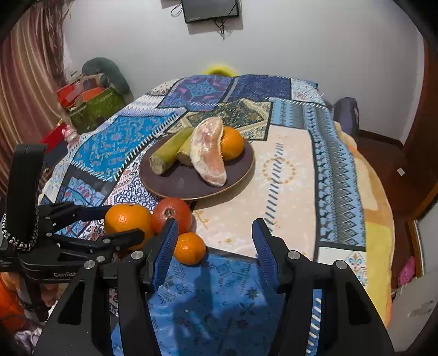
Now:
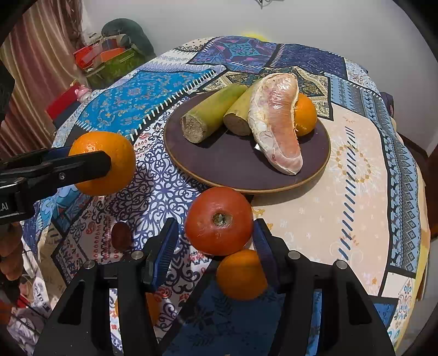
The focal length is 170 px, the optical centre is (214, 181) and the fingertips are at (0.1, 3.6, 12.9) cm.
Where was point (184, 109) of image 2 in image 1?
[151, 151]
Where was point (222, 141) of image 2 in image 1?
[177, 171]
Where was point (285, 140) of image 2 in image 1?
[213, 164]
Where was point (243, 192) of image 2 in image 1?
[186, 200]
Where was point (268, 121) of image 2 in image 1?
[201, 154]
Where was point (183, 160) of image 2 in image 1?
[152, 187]
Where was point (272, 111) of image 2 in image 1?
[203, 147]
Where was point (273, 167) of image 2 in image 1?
[207, 183]
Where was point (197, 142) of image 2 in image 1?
[160, 174]
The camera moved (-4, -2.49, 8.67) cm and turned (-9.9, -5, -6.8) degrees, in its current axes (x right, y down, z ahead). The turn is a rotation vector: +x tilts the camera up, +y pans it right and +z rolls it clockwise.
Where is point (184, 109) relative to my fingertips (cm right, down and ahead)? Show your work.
In image 1: (151, 151)
Lens distortion: too large to triangulate
Estimated depth ≈ 21.1 cm
Right of the camera ≈ -4.0 cm
Down from the camera ≈ -9.7 cm
From the fingertips = (right, down, depth) - fingertips = (-4.0, -9.7, 21.1) - (0.1, 3.6, 12.9) = (-4.1, -13.3, 8.2) cm
Between the fingers? no
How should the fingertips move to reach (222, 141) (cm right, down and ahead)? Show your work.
In image 1: (177, 171)
Lens distortion: small
Without the rotation = (177, 171) rotated by (9.9, 5, 6.8) degrees = (195, 138)
Shift in x = 195 - 222 = -27 px
Pixels from centre = 195 - 214 = -19 px
Depth = (focal length * move right - pixels from centre * move ahead) / shift = (170 * (-4) - (-19) * 8.67) / (-27) = (-680 - (-164.73)) / (-27) = -515.27 / (-27) = 19.1 cm
Right of the camera = (x - centre x) * depth / focal length = (222 - 214) * 19.1 / 170 = 0.9 cm
Down from the camera = (y - centre y) * depth / focal length = (141 - 181) * 19.1 / 170 = -4.5 cm
From the fingertips = (right, down, depth) - fingertips = (0.9, -4.5, 19.1) - (0.1, 3.6, 12.9) = (0.8, -8.1, 6.2) cm
Between the fingers? no
